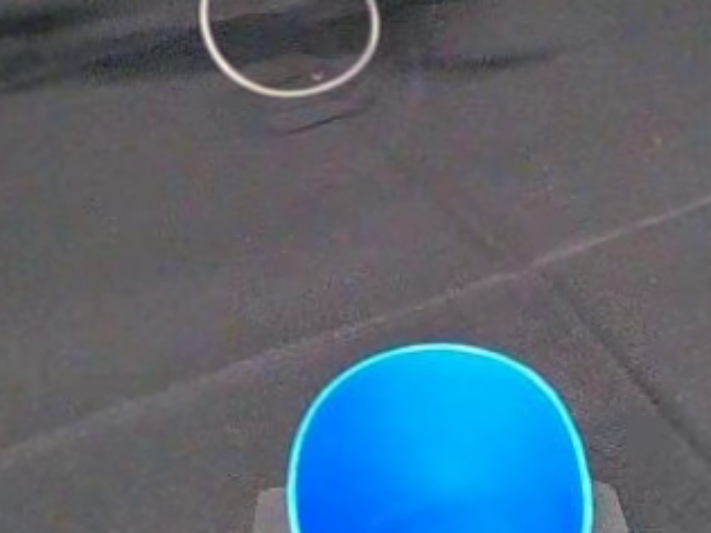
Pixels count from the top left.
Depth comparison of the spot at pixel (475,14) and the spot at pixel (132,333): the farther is the spot at pixel (475,14).
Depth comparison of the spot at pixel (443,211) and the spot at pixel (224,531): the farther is the spot at pixel (443,211).
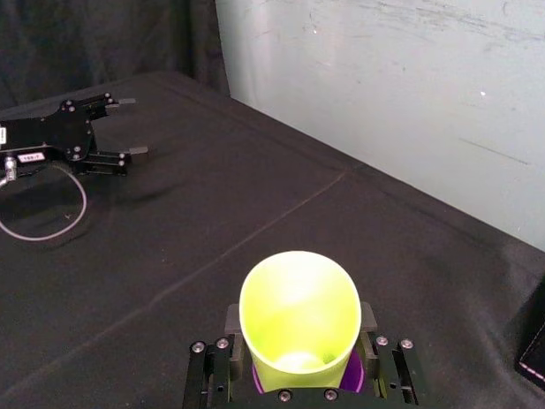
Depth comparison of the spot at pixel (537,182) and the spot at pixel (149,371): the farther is the spot at pixel (537,182).
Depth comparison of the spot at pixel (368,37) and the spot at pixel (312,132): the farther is the spot at pixel (312,132).
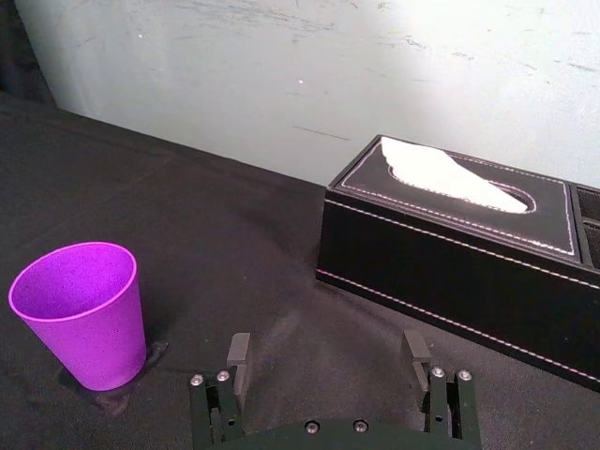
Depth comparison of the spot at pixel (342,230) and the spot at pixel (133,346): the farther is the spot at pixel (342,230).
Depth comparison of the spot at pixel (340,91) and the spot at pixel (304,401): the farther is the spot at pixel (340,91).
